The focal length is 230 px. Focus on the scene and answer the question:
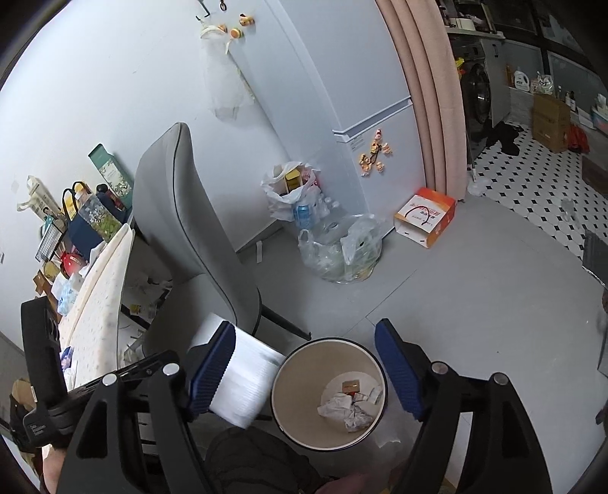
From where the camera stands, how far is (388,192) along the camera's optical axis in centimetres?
94.2

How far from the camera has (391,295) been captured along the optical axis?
3.009ft

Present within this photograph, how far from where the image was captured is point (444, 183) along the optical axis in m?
0.968

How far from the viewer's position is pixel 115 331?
302 mm

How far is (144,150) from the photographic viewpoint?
0.811m

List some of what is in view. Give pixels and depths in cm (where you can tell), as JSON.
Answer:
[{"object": "mask", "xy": [243, 388]}, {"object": "fridge", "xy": [342, 95], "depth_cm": 61.1}, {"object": "orange box", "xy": [426, 217], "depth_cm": 93.9}, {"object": "grey chair", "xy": [190, 236], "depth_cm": 40.7}]

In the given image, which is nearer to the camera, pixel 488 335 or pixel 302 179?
pixel 488 335

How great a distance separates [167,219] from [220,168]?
54.5 centimetres

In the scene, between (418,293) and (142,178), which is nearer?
(142,178)

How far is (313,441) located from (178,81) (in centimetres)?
137.7

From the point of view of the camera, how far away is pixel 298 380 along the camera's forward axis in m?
0.516

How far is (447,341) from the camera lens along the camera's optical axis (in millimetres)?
703

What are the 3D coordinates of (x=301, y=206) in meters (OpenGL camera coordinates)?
(-0.011, 0.228, -0.969)

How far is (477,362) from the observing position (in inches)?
23.72

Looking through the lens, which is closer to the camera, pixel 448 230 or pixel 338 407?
pixel 338 407

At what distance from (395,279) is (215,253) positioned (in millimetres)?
763

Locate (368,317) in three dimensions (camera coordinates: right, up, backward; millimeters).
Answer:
(258, -230, -902)

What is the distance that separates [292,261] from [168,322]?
0.726m
